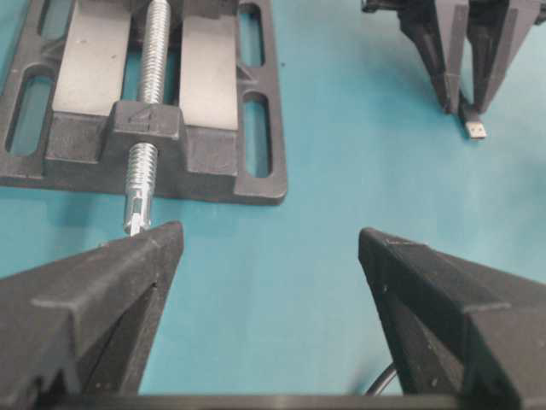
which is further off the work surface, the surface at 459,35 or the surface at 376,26 The surface at 459,35
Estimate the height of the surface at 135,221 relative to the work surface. 4.9 centimeters
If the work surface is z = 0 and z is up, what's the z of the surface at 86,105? 3.1 centimeters
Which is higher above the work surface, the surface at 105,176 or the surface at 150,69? The surface at 150,69
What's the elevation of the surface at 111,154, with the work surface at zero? 3.7 centimeters
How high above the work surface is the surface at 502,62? 4.3 centimeters
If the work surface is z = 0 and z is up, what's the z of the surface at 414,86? 0.0 centimeters
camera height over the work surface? 26.4 centimeters
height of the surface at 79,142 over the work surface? 3.0 centimeters
